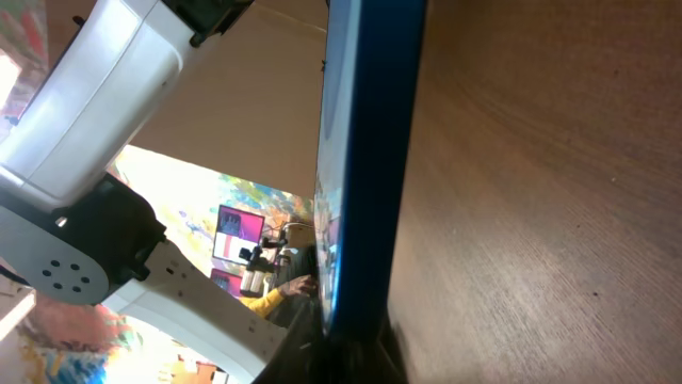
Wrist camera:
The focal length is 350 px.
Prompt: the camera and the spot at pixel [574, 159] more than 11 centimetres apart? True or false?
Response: True

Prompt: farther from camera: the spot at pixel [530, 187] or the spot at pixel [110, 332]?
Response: The spot at pixel [110, 332]

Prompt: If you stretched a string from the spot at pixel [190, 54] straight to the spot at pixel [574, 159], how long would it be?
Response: 29 centimetres

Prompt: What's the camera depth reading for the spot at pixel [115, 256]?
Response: 28 centimetres

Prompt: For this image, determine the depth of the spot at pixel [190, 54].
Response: 20 centimetres

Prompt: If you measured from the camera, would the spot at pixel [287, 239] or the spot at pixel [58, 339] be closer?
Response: The spot at pixel [287, 239]

